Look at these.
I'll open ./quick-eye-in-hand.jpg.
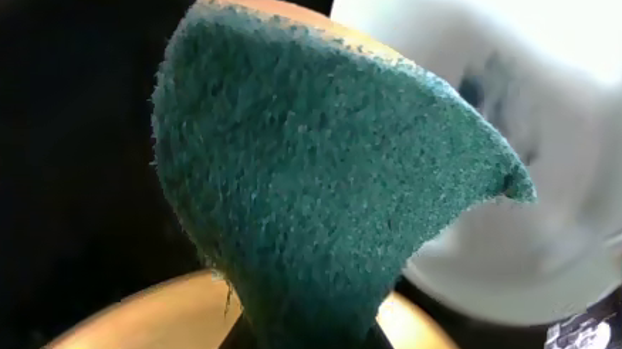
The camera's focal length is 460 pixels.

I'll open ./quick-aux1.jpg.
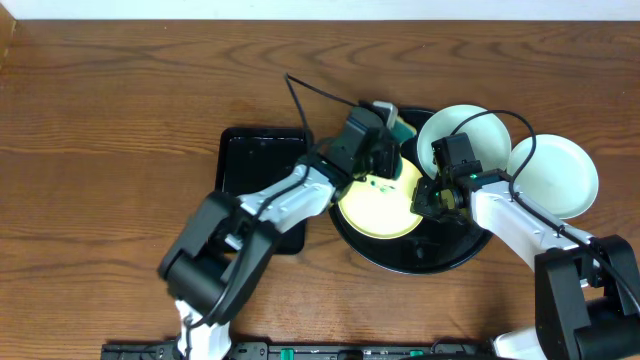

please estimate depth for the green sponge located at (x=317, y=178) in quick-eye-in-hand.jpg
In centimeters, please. 6.8 cm
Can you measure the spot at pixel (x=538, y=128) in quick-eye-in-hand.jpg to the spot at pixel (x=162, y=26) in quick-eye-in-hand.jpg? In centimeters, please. 17.3 cm
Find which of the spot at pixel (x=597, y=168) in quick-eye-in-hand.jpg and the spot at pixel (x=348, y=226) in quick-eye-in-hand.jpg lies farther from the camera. the spot at pixel (x=597, y=168) in quick-eye-in-hand.jpg
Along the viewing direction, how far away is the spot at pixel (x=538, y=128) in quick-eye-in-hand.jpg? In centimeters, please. 21.8 cm
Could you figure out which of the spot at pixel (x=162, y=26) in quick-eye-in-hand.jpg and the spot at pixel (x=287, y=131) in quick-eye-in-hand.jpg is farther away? the spot at pixel (x=162, y=26) in quick-eye-in-hand.jpg
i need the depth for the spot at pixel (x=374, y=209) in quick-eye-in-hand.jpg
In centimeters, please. 7.1 cm
